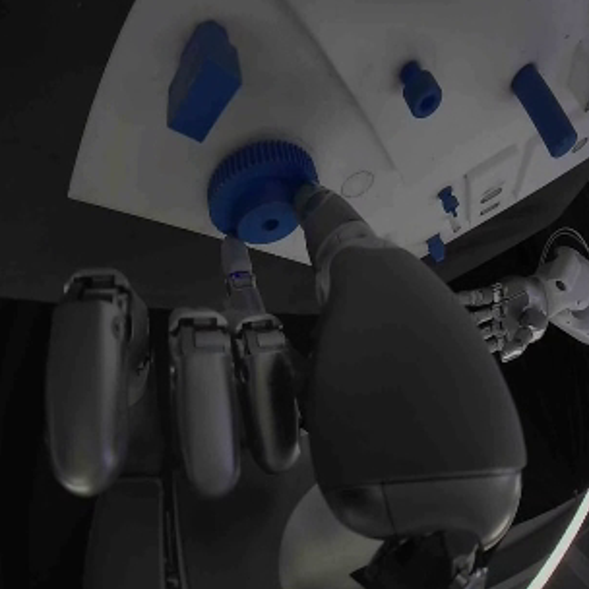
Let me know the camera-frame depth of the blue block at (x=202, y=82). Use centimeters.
5.6
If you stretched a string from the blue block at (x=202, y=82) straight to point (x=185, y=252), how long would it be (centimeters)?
13.8
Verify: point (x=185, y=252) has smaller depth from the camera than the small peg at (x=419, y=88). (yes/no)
no
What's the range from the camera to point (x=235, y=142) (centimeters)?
10.7
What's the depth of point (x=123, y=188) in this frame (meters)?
0.107
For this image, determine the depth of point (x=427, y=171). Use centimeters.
14.2
